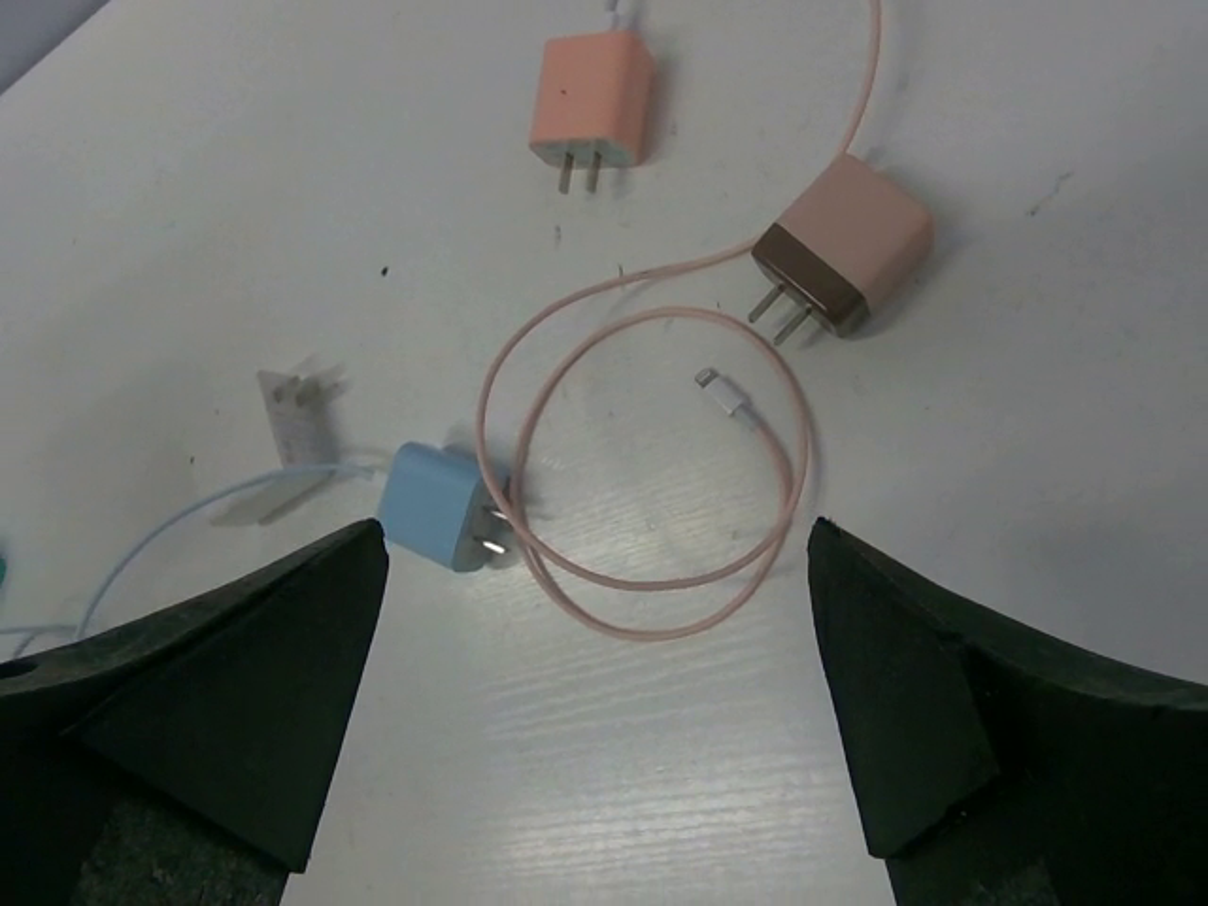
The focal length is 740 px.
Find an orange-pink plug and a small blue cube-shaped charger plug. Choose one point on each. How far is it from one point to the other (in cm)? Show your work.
Orange-pink plug: at (597, 76), depth ≈ 27.9 cm
Small blue cube-shaped charger plug: at (438, 508), depth ≈ 28.9 cm
Difference across the image ≈ 17.6 cm
Depth difference = 28.9 − 27.9 = 1.0 cm
Straight-line distance = √(difference across the image² + depth difference²) = √(17.6² + 1.0²) = 17.6 cm
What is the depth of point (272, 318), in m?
0.377
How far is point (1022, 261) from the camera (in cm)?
23.8
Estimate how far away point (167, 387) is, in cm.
40.7
